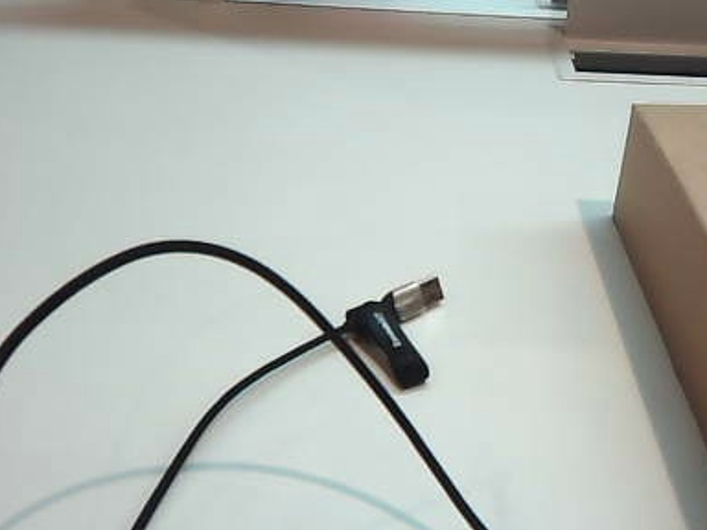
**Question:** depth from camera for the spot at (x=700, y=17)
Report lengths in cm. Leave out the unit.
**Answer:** 68.4

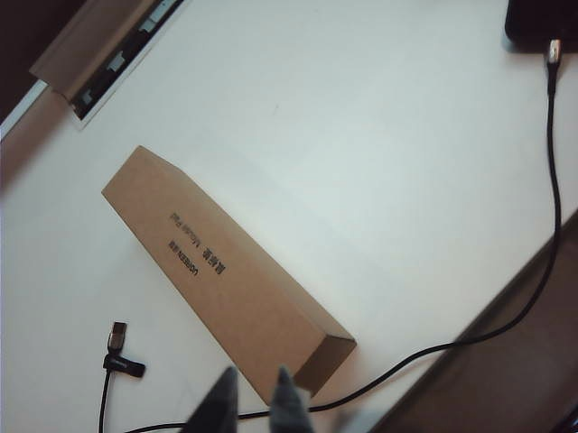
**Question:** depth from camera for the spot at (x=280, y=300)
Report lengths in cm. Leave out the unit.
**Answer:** 31.0

